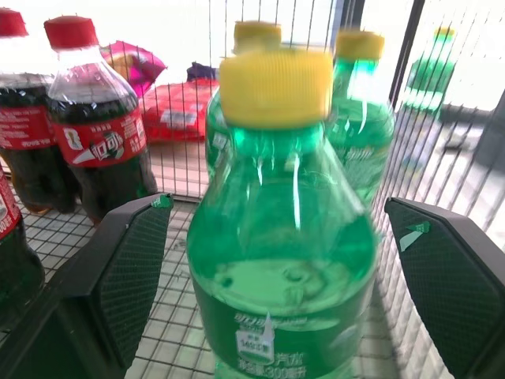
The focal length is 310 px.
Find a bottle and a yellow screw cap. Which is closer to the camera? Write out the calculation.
Bottle: pixel (93, 104), depth ≈ 21.3 cm
Yellow screw cap: pixel (274, 88), depth ≈ 6.9 cm
Comparison: 6.9 < 21.3
Closer to the camera: yellow screw cap
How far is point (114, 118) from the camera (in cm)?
22.1
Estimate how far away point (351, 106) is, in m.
0.188
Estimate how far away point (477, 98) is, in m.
0.145
